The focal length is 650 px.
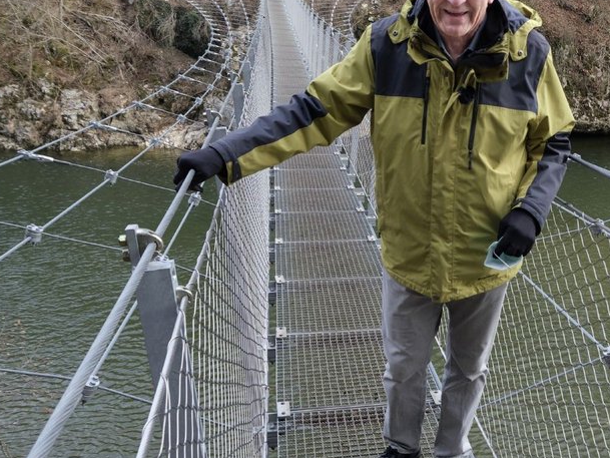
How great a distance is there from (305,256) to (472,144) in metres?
2.21

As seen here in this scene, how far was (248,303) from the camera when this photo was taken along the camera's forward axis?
2415mm

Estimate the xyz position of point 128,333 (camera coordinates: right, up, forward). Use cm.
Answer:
(-165, -98, 618)

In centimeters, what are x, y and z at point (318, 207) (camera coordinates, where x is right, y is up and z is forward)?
(9, 13, 409)

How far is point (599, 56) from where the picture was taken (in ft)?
43.7

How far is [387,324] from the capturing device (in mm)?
1725

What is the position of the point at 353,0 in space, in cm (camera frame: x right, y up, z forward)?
(118, 551, 1584)

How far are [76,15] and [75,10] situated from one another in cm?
16

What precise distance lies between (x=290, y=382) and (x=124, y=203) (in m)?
7.41

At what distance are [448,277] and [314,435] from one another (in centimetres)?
95

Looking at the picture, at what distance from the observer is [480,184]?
56.1 inches

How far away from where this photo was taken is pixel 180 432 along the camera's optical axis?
3.89 feet

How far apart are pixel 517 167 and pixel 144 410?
15.5ft

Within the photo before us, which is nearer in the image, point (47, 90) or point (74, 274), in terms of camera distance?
point (74, 274)

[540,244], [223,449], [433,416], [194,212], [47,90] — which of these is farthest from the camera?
[47,90]

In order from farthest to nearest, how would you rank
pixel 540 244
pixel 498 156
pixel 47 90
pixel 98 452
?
1. pixel 47 90
2. pixel 540 244
3. pixel 98 452
4. pixel 498 156

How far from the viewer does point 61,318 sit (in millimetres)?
6344

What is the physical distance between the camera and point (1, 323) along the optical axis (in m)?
6.23

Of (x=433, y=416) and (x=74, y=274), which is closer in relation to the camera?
(x=433, y=416)

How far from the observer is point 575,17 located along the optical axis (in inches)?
562

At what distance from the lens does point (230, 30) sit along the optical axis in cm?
1432

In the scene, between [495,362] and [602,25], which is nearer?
[495,362]

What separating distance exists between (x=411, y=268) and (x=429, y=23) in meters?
0.56
